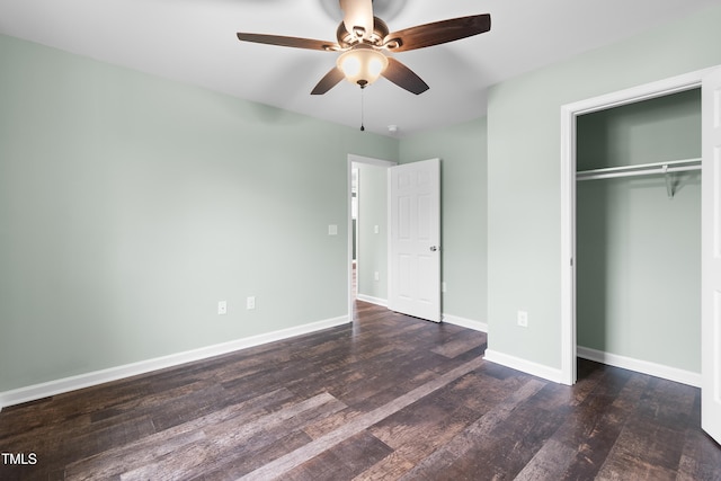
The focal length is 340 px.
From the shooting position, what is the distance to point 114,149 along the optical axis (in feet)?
8.51

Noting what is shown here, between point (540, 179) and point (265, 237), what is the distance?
2.55 meters

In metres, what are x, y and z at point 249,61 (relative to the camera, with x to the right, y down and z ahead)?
(-0.83, -1.35, 2.53)

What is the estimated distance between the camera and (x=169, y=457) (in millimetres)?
1724

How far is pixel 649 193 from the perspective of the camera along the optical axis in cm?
267

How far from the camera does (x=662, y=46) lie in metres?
2.10

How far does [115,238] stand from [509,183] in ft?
10.5

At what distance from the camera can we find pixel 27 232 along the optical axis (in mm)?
2279

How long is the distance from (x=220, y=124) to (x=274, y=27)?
130 centimetres

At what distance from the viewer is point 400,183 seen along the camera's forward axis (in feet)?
15.0

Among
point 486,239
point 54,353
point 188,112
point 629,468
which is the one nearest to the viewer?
point 629,468

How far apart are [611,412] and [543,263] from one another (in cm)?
106

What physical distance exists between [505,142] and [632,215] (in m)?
1.19

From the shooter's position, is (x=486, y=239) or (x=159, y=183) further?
(x=486, y=239)

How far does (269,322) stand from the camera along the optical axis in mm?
3471

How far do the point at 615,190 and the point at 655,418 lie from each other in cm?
173

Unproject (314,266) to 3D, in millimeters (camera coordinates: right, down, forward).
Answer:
(-522, 296, 3857)

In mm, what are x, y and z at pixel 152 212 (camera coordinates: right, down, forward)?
(-1707, -231, 2770)

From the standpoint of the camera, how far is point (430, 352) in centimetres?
318

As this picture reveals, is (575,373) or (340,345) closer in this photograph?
(575,373)

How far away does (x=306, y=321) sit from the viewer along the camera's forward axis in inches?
149

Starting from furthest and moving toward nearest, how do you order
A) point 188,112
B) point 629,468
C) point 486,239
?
point 486,239 → point 188,112 → point 629,468
